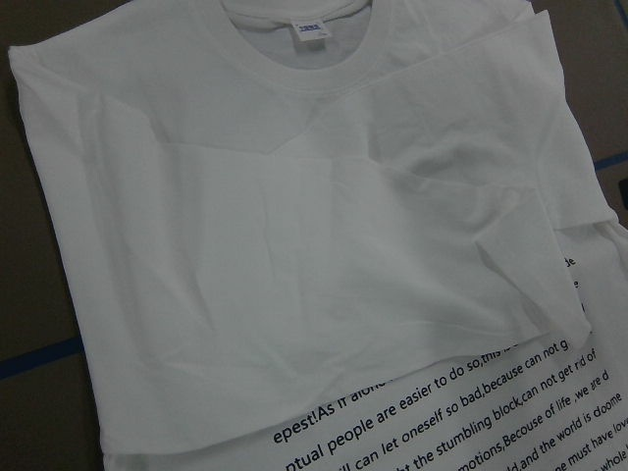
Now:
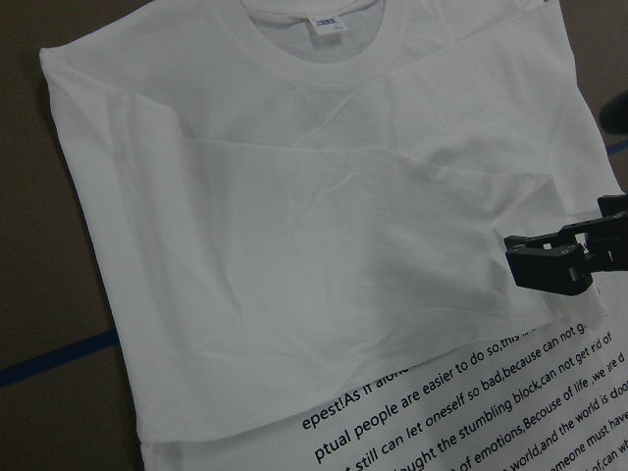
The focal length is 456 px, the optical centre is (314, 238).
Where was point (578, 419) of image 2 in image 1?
[559, 437]
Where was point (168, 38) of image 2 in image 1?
[146, 40]
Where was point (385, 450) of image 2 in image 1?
[359, 466]
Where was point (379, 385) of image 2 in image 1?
[354, 399]
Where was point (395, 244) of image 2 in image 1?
[375, 255]
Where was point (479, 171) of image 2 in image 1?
[463, 182]
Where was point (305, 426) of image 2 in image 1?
[276, 440]
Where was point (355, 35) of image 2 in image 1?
[340, 42]
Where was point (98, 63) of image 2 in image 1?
[73, 63]
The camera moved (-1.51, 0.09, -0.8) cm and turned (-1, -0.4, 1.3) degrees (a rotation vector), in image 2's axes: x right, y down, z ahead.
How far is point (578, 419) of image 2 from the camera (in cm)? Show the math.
Same point in image 1: (559, 437)
Lens distortion: small
Without the rotation = (559, 437) rotated by (1, 0.4, -1.3) degrees = (566, 423)
Disparity in x = 566 - 578 = -12 px
Pixels from centre = 566 - 314 = 252 px
Depth = (focal length * move right - pixels from centre * move ahead) / disparity = (456 * (-1.51) - 252 * (-0.8)) / (-12) = (-688.56 - (-201.6)) / (-12) = -486.96 / (-12) = 40.6 cm
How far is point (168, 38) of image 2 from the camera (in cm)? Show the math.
Same point in image 1: (146, 40)
Lens distortion: small
Without the rotation = (146, 40) rotated by (1, 0.4, -1.3) degrees = (144, 35)
Disparity in x = 144 - 168 = -24 px
Pixels from centre = 144 - 314 = -170 px
Depth = (focal length * move right - pixels from centre * move ahead) / disparity = (456 * (-1.51) - (-170) * (-0.8)) / (-24) = (-688.56 - 136) / (-24) = -824.56 / (-24) = 34.4 cm
